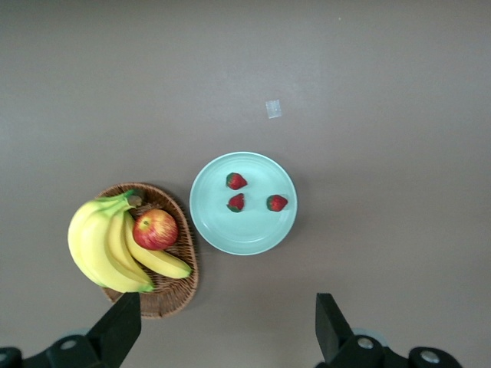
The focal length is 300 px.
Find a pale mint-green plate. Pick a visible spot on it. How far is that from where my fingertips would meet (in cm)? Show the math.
Where the fingertips would meet: pixel (229, 299), depth ~ 16.4 cm
Pale mint-green plate: pixel (249, 231), depth ~ 57.5 cm
Ahead = object depth - fingertip depth = 57.5 - 16.4 = 41.1 cm
Right of the fingertips ~ 1.4 cm
Down from the fingertips ~ 2.4 cm
Distance = sqrt(ahead**2 + right**2 + down**2) = sqrt(41.1**2 + 1.4**2 + 2.4**2) = 41.2 cm
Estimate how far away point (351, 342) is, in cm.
10.7
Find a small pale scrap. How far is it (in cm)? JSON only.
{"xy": [273, 107], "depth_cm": 53.8}
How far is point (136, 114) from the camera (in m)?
0.552
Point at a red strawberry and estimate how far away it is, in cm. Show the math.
Pixel: (275, 202)
Edges: (266, 203), (287, 203)
Span in pixels = 287 - 266 = 21 px
Actual span ~ 3.8 cm
Depth = focal length * actual span / span in pixels = 300 * 3.8 / 21 = 54.3 cm
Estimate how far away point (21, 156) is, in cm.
57.9
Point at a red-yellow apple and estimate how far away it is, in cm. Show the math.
Pixel: (156, 231)
Edges: (133, 229), (177, 229)
Span in pixels = 177 - 133 = 44 px
Actual span ~ 7.7 cm
Depth = focal length * actual span / span in pixels = 300 * 7.7 / 44 = 52.5 cm
